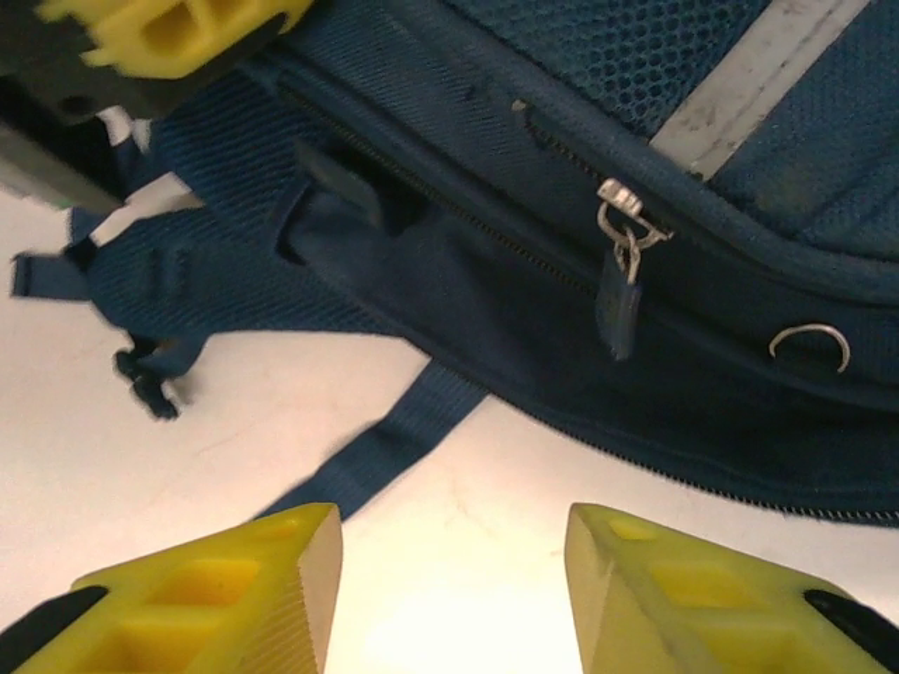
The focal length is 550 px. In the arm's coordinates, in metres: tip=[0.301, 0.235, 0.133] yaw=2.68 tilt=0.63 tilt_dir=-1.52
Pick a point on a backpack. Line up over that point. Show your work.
Backpack: at (688, 176)
Where the gripper would land: (561, 451)
Offset right in the image ~ 0.039 m
Offset up in the image ~ 0.059 m
Image right, in the arm's axes = (cos(yaw), sin(yaw)) = (cos(2.68), sin(2.68)) = (-0.895, 0.445)
Image up, in the arm's axes = (-sin(yaw), cos(yaw)) = (-0.445, -0.895)
Move = offset right * image right + offset up * image up = 0.039 * (-0.895, 0.445) + 0.059 * (-0.445, -0.895) = (-0.061, -0.035) m
New position = tip + move = (0.301, 0.235) + (-0.061, -0.035) = (0.240, 0.200) m
Distance to move = sqrt((-0.061)**2 + (-0.035)**2) = 0.070 m
Lined up before the move (within 0.02 m)? 0.070 >= 0.02, so no
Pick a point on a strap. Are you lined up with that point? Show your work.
Strap: at (438, 399)
Where the gripper would land: (561, 451)
Offset right in the image ~ -0.047 m
Offset up in the image ~ 0.019 m
Image right, in the arm's axes = (cos(yaw), sin(yaw)) = (cos(2.68), sin(2.68)) = (-0.895, 0.445)
Image up, in the arm's axes = (-sin(yaw), cos(yaw)) = (-0.445, -0.895)
Move = offset right * image right + offset up * image up = -0.047 * (-0.895, 0.445) + 0.019 * (-0.445, -0.895) = (0.034, -0.038) m
New position = tip + move = (0.301, 0.235) + (0.034, -0.038) = (0.335, 0.197) m
Distance to move = sqrt(0.034**2 + (-0.038)**2) = 0.051 m
Lined up (within 0.02 m)? 0.051 >= 0.02, so no
